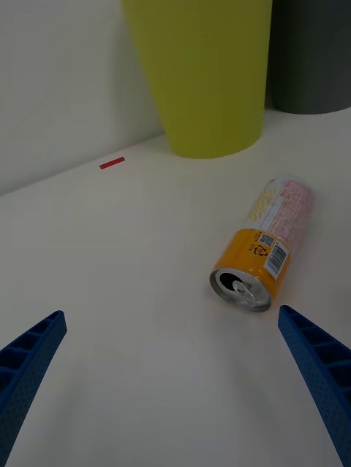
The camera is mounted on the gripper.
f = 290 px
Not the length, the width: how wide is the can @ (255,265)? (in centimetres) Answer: about 4.6 centimetres
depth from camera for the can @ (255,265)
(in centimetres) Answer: about 21.3 centimetres
